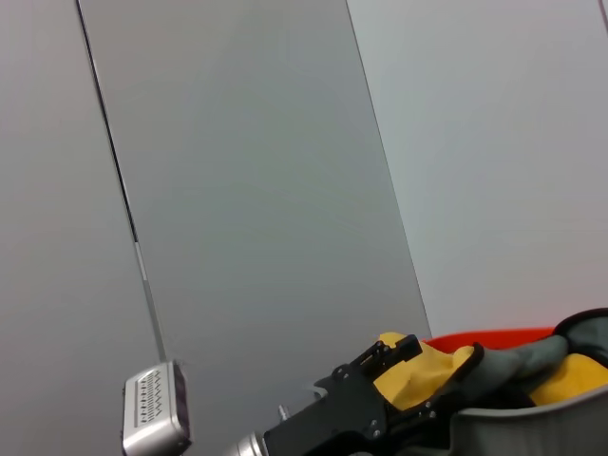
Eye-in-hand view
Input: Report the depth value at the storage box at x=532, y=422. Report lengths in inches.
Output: Around 15.9 inches
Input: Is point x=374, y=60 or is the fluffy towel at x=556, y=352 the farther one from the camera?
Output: Point x=374, y=60
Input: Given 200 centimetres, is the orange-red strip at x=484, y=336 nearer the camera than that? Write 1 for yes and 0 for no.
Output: 1
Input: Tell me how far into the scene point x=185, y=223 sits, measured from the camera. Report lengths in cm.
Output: Around 80.9 centimetres
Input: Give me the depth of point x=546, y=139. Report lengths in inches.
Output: Around 27.4 inches
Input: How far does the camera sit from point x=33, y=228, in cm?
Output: Around 75.0 centimetres
